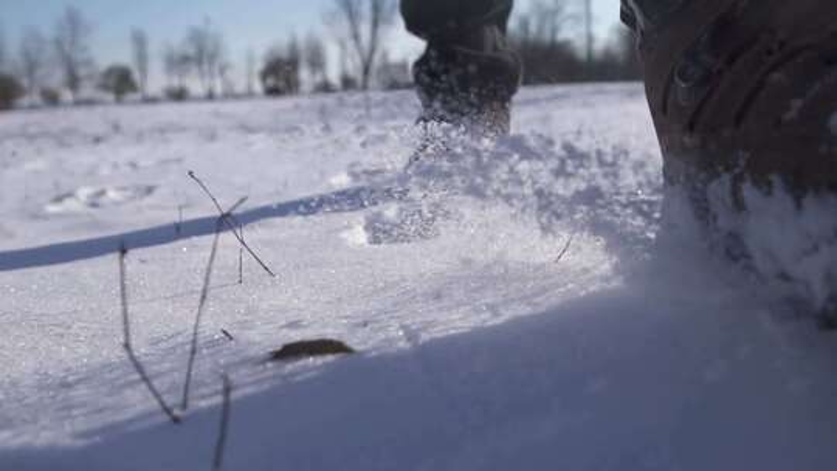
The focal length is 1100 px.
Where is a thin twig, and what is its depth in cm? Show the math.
Pixel: (199, 318)
Endpoints: (182, 409), (219, 222)
Span in pixels = sqrt((219 - 182)^2 + (409 - 222)^2) = 191 px
Physical span ≈ 14.4 cm
Depth = focal length * physical span / span in pixels = 1100 * 14.4 / 191 = 82.9 cm
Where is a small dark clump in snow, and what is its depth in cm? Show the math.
Pixel: (310, 350)
Endpoints: (270, 354), (354, 349)
Span in pixels = sqrt((354 - 270)^2 + (354 - 349)^2) = 84 px
Physical span ≈ 6.3 cm
Depth = focal length * physical span / span in pixels = 1100 * 6.3 / 84 = 82.5 cm
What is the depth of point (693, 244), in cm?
92.5
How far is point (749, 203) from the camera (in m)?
0.846
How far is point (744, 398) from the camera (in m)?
0.767
